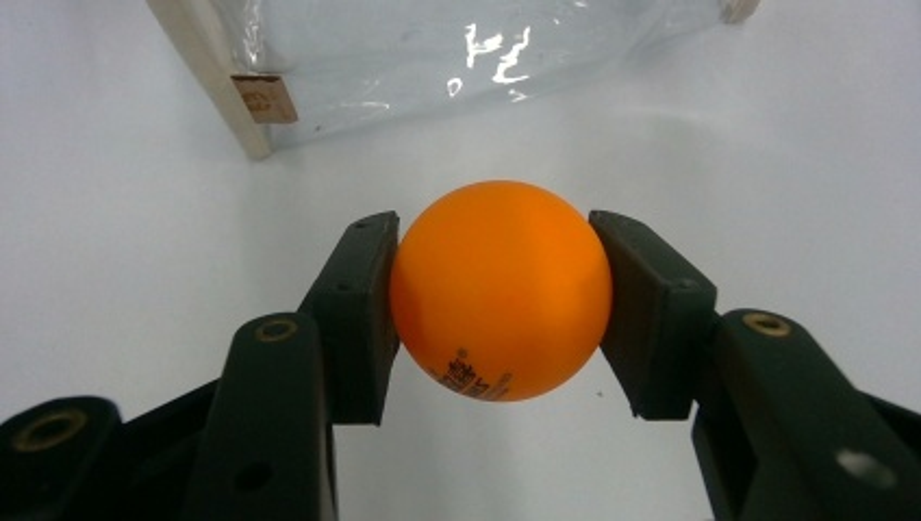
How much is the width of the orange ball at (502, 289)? Approx. 1.6 inches
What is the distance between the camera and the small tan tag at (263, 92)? Approx. 7.0 inches
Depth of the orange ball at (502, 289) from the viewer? Approx. 3.1 inches
